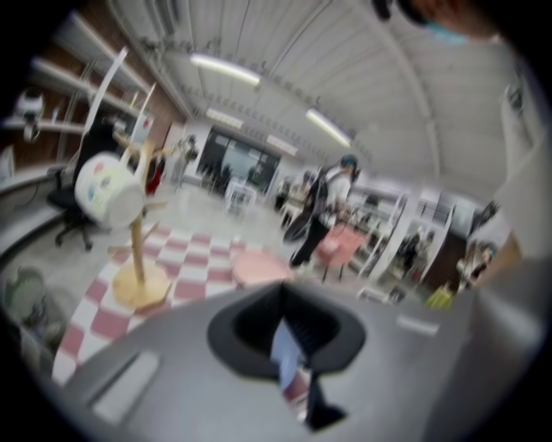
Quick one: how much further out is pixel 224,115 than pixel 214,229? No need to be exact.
1.2 meters
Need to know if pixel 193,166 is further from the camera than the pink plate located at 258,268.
yes
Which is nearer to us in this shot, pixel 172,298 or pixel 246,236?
pixel 172,298
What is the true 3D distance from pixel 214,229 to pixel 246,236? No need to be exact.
0.6 meters
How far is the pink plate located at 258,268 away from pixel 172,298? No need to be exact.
0.3 meters
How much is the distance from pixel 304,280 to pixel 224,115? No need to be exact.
4.9 meters
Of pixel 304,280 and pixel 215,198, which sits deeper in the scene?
pixel 215,198
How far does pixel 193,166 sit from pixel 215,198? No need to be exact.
2.2 meters
